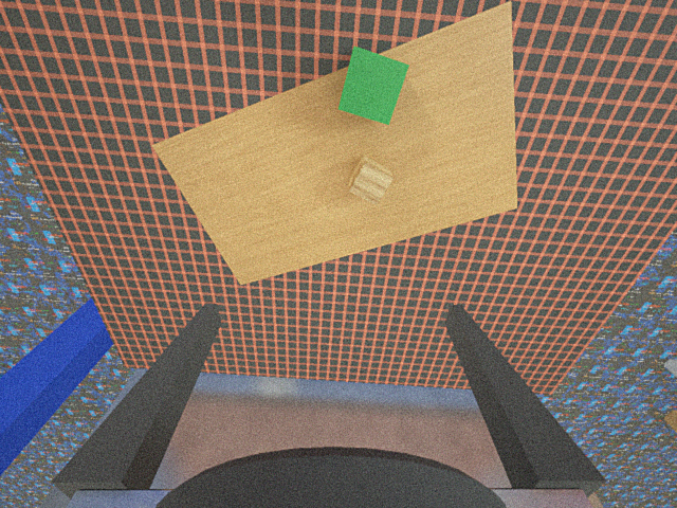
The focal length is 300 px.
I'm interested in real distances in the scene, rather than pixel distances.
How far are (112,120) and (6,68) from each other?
0.389 feet

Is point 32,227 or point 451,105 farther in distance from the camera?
point 32,227

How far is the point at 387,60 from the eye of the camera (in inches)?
11.39

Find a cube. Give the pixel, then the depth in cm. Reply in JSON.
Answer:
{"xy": [370, 180], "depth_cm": 36.8}

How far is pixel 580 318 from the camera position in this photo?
53.4 centimetres

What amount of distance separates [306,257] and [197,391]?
0.439 meters

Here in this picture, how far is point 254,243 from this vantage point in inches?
18.38

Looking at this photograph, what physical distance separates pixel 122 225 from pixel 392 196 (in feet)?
1.362

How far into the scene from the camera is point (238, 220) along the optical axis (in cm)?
44.6

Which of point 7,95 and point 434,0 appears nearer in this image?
point 434,0

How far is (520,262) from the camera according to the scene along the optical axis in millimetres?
476

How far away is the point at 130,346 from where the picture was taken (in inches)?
23.58

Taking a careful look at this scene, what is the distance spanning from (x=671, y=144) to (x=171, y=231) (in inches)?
27.47

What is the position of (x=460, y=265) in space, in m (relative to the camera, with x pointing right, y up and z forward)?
(0.199, -0.018, 0.480)

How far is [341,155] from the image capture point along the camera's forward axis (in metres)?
0.393

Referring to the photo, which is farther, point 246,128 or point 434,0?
point 246,128

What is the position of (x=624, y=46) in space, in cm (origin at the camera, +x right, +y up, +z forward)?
(31.6, 23.0, 32.6)

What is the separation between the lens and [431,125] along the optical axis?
37.2cm
